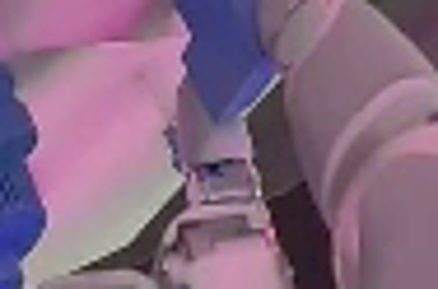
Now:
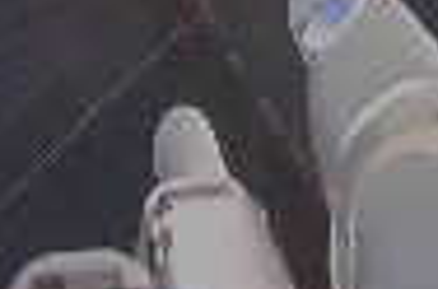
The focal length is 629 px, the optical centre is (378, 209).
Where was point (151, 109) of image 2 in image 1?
out of view
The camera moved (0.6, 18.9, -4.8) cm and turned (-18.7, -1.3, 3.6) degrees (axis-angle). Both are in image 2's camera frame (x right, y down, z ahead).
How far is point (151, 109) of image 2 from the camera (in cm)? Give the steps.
Match in image 1: out of view, so can't triangulate
Depth ≈ 85.6 cm
